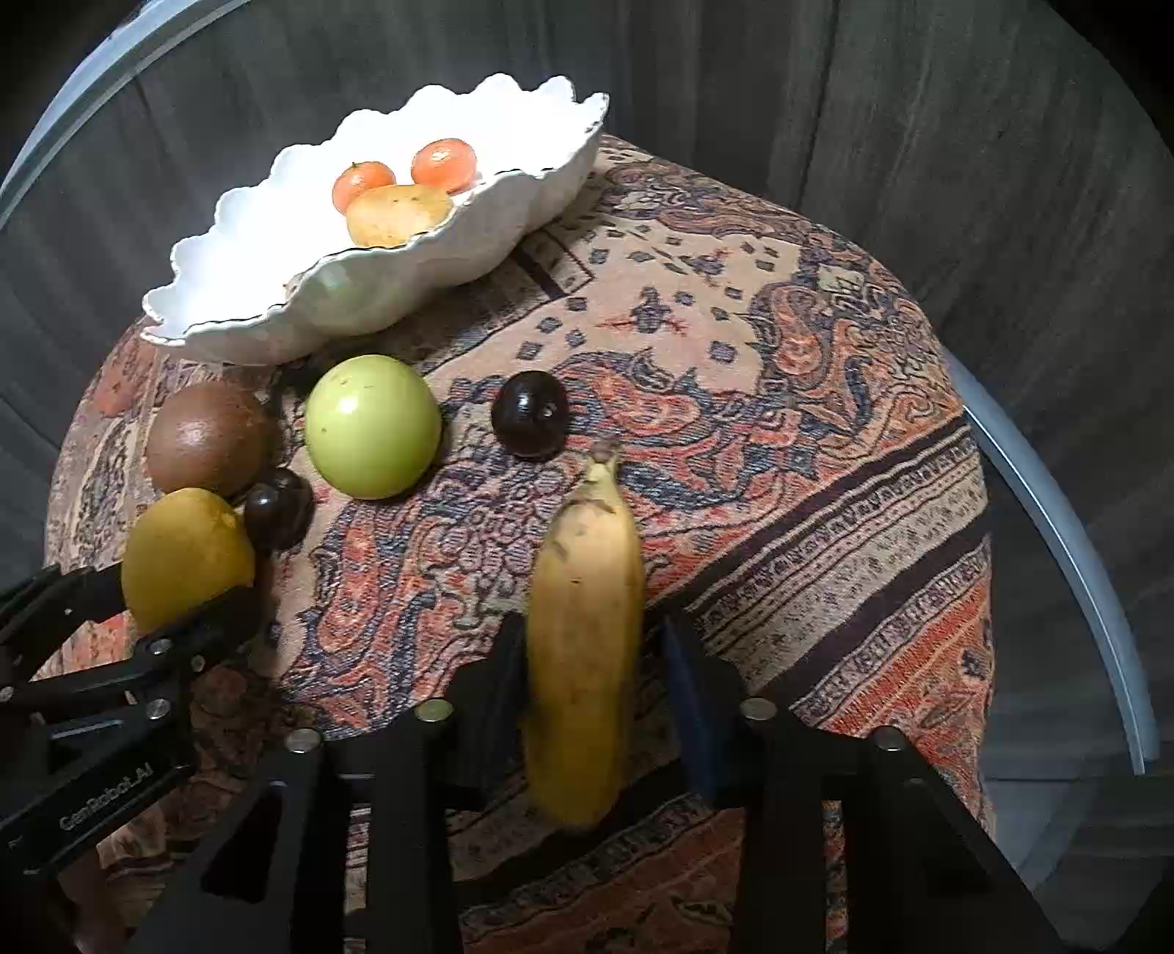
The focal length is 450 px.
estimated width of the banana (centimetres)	2.9
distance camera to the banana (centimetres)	10.3
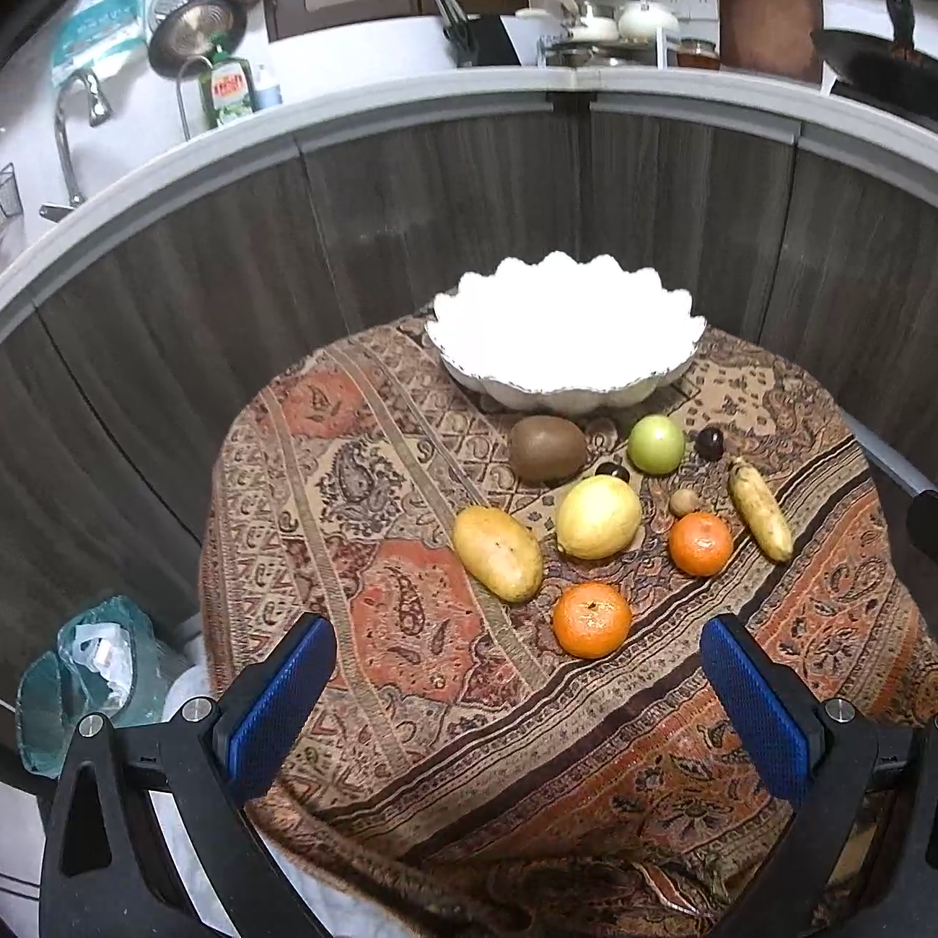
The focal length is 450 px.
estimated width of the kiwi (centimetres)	6.2
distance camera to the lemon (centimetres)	28.4
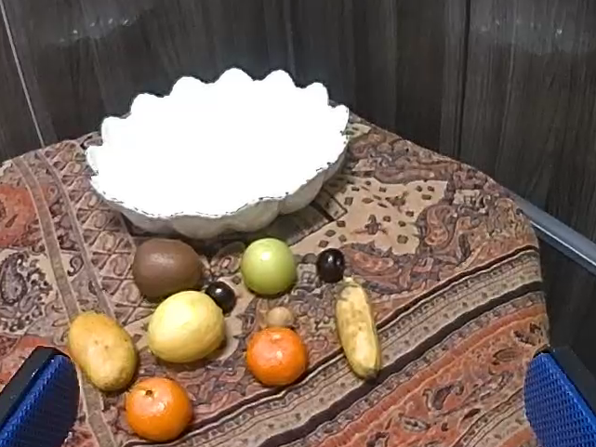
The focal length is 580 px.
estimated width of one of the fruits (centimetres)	6.1
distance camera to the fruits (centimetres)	41.9
